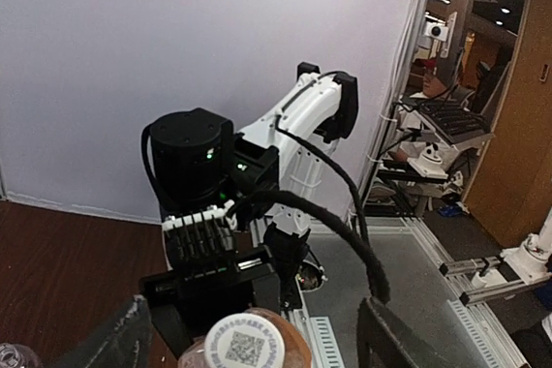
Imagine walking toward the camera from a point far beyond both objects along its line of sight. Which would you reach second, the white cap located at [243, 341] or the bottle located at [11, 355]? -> the white cap
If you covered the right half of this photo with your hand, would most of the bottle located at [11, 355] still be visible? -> yes
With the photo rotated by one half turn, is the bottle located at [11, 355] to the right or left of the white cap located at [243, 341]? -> right
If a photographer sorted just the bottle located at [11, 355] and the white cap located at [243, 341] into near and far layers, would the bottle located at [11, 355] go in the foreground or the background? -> the background
